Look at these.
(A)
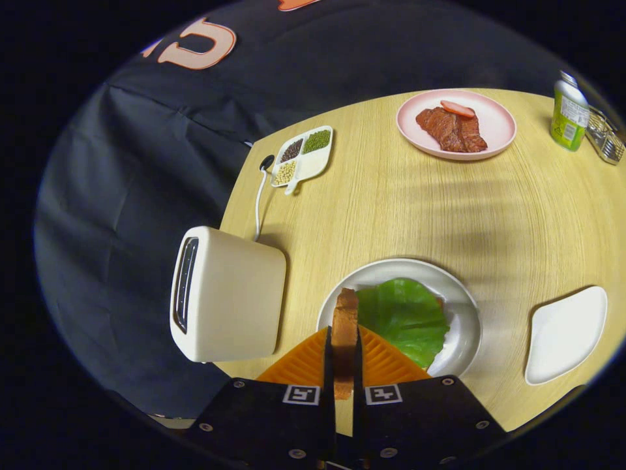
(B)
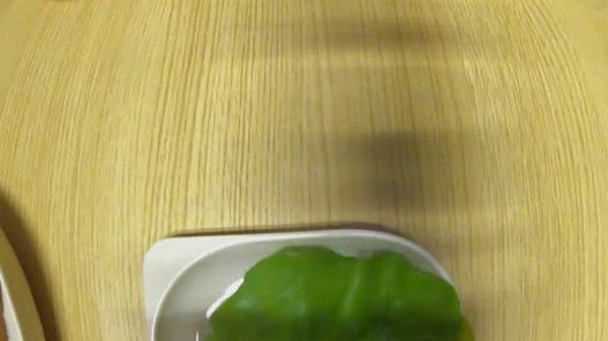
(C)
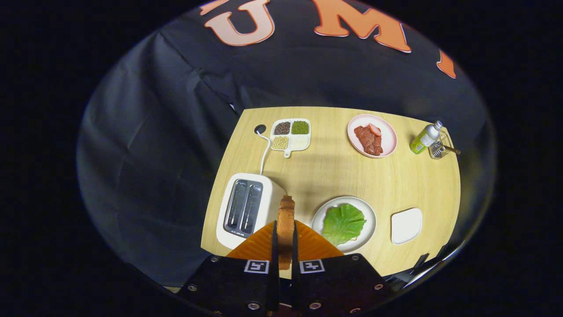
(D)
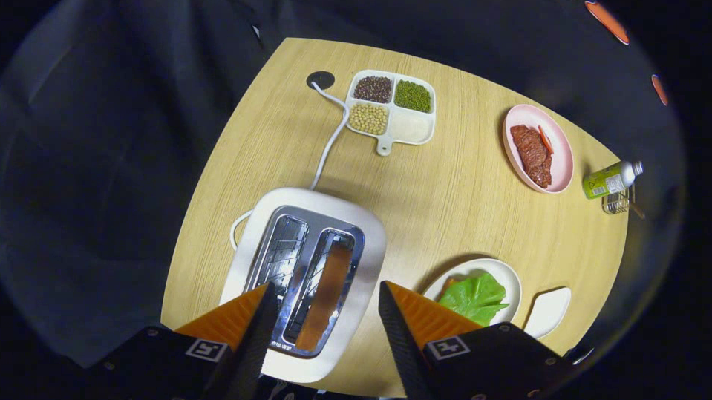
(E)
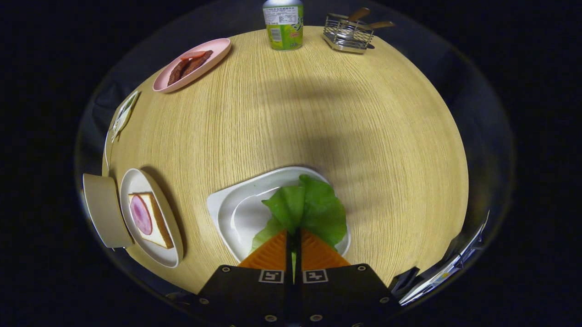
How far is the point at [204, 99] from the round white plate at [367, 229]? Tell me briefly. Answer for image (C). Approximately 109 centimeters.
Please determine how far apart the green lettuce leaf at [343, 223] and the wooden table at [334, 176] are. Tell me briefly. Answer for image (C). Looks like 18 centimeters.
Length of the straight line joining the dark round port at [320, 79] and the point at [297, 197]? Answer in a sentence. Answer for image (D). My estimate is 36 centimeters.
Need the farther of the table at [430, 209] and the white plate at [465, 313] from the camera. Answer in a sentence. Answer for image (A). The table is farther.
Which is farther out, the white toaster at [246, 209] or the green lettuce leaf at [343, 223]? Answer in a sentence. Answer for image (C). The farther one is the green lettuce leaf.
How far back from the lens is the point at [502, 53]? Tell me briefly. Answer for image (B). Roughly 20 centimeters.
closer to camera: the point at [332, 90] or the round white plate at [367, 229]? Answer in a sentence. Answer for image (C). That's the round white plate at [367, 229].
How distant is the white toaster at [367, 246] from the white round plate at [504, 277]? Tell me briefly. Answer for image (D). ~30 centimeters
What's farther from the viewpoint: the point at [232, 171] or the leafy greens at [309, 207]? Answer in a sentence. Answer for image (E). The point at [232, 171] is more distant.
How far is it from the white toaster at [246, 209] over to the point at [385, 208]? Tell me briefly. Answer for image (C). Somewhere around 42 centimeters.
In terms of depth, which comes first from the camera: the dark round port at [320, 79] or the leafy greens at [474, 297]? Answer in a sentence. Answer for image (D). The leafy greens are closest.
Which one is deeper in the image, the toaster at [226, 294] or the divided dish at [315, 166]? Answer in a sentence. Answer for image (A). The divided dish is the farther one.
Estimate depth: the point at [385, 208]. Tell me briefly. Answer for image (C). 37 centimeters.
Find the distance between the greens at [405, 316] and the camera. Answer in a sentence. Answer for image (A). I'd estimate 20 centimeters.
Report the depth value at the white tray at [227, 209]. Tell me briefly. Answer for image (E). 16 centimeters, roughly.
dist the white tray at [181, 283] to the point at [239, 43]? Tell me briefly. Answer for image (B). Best guess: 15 centimeters.
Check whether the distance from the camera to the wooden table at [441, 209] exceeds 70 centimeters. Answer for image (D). no
